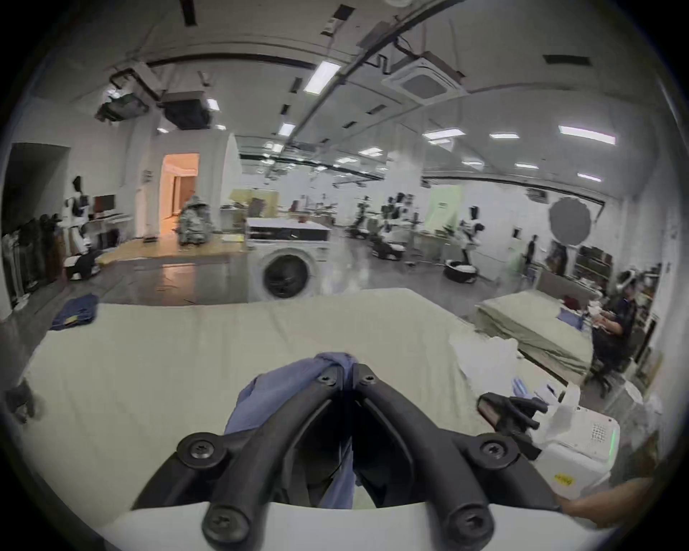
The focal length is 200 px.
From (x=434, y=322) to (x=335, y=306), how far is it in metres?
0.475

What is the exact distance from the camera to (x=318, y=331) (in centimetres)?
71.9

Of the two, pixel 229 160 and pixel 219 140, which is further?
pixel 229 160

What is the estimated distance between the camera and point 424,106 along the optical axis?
156.04 inches

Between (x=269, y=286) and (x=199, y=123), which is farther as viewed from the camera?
(x=199, y=123)

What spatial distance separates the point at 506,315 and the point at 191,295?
303.9 cm

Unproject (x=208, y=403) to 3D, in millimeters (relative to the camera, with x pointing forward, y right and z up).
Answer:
(351, -323, -301)

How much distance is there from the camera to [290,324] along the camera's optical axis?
74.1cm

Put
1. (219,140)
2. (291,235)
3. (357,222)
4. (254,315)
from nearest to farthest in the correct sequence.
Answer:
(254,315) → (291,235) → (219,140) → (357,222)

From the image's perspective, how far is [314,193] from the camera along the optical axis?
722.9 cm

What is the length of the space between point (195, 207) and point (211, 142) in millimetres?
5398

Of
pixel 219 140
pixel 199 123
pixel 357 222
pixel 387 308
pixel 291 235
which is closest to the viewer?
pixel 387 308

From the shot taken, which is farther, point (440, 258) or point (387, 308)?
point (440, 258)

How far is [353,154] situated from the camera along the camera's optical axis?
7.555 metres

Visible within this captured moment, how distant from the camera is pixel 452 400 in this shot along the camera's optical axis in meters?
0.460

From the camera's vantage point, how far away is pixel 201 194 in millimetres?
4570

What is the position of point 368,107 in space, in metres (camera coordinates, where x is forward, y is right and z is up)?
(5.977, 0.876, 6.389)

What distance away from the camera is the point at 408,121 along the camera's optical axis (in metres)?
5.565

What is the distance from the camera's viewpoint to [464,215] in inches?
171.41

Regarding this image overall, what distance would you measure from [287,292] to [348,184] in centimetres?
679.3

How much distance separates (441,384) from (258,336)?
24.09 inches

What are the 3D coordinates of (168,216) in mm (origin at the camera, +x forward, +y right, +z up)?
(4558, -5378, 1835)

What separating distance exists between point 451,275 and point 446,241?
108.0cm
